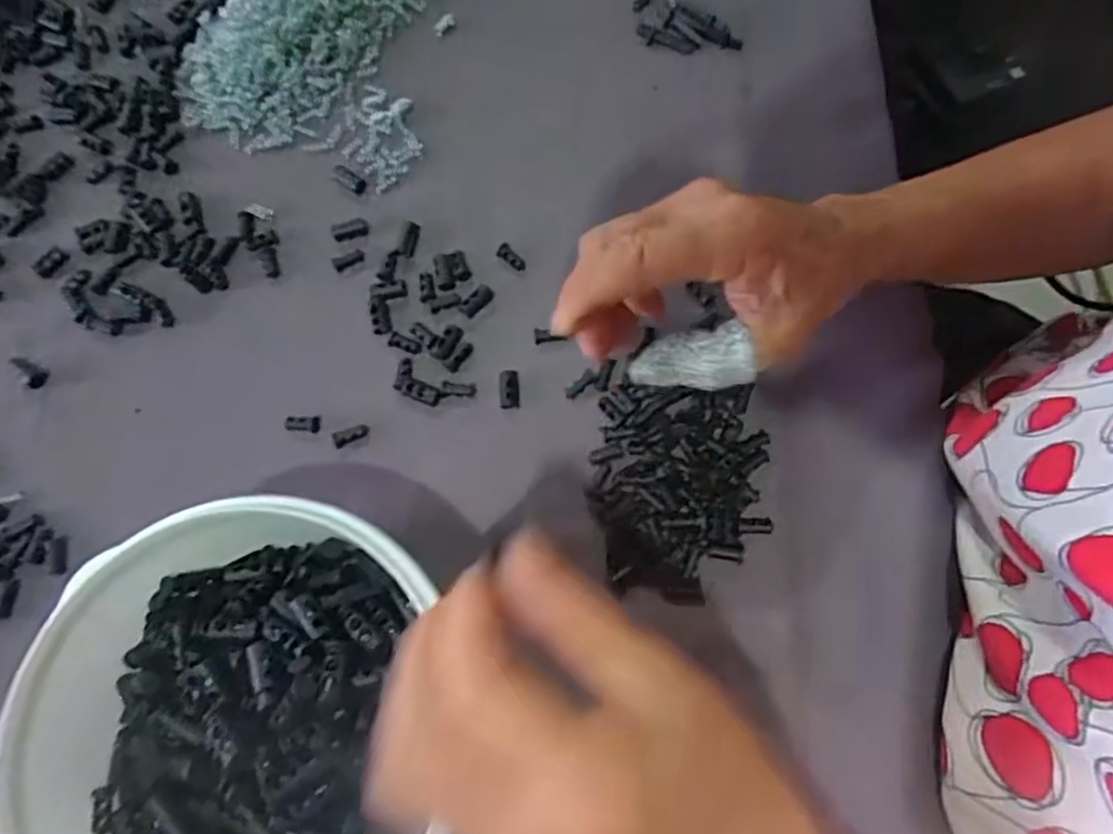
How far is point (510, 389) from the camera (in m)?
0.343
